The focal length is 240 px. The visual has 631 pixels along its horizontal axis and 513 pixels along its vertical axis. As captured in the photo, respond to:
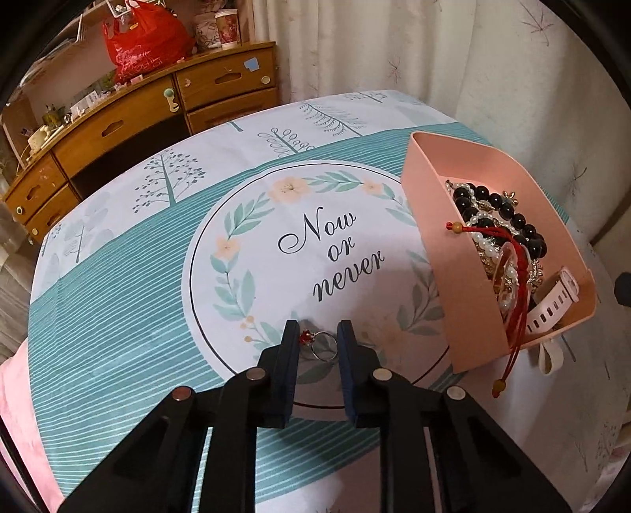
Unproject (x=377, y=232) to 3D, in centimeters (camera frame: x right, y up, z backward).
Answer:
(4.4, 2.5, -16.6)

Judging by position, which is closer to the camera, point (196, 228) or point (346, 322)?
point (346, 322)

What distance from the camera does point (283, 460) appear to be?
0.093 meters

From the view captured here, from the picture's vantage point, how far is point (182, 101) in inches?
21.94

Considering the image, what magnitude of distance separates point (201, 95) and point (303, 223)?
0.755 m

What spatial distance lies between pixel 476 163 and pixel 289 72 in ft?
2.327

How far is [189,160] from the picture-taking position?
0.226 metres

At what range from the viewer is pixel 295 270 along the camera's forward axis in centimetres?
15.1

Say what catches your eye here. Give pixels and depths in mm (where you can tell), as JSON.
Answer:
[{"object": "wooden drawer cabinet", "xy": [118, 130]}, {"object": "red bag", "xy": [145, 40]}, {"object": "red cord bracelet", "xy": [522, 279]}, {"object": "white watch", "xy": [552, 304]}, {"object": "pink tray", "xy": [429, 220], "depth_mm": 149}, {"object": "red stone", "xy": [305, 338], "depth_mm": 127}]

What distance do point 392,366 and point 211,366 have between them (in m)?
0.099

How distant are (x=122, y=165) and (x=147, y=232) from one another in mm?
742

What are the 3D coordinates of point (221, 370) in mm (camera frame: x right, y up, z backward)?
(-51, -56, -118)

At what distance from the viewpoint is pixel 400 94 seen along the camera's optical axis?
1.139ft

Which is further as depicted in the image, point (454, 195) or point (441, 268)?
point (454, 195)

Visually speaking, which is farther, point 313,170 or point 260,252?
point 313,170

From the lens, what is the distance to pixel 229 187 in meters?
0.195

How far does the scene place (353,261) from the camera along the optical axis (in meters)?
0.154

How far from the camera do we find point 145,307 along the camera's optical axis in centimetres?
13.6
